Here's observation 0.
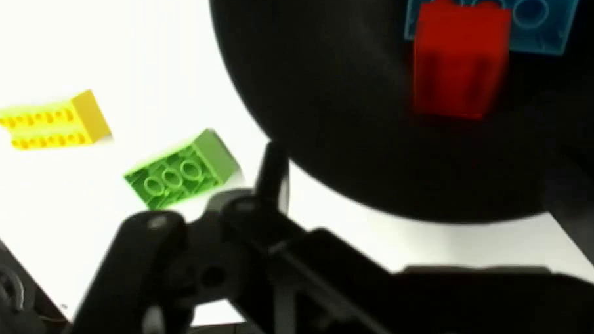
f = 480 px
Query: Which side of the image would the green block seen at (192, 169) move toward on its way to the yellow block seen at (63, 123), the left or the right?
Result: left
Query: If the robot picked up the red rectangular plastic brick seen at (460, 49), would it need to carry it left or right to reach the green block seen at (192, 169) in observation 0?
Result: left
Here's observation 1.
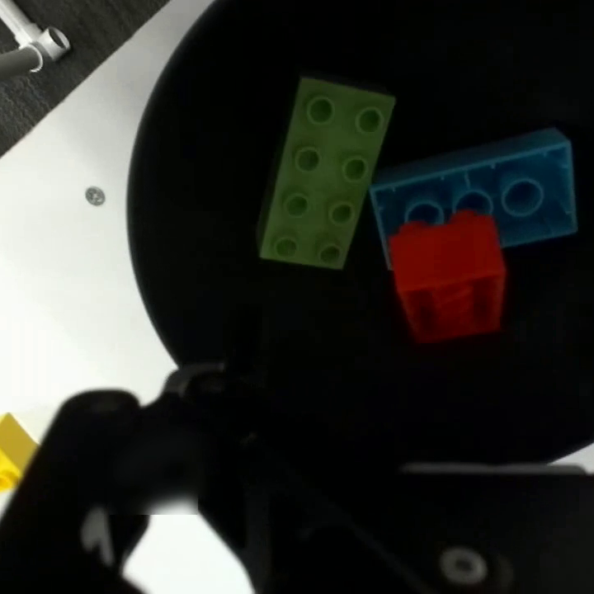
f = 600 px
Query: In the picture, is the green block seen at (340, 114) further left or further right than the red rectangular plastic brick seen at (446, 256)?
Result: left
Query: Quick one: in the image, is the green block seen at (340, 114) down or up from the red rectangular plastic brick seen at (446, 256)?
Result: up
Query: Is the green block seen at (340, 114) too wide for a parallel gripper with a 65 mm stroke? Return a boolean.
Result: false
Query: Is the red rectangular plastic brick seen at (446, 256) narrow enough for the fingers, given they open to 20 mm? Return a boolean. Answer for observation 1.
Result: false
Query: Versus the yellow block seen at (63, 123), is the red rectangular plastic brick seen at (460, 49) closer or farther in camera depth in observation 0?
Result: closer
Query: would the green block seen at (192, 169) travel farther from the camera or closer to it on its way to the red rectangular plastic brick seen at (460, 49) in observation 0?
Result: closer
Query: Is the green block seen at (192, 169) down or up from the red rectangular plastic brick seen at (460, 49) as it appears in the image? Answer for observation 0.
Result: down
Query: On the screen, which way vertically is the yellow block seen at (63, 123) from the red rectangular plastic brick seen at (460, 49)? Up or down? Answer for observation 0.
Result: down
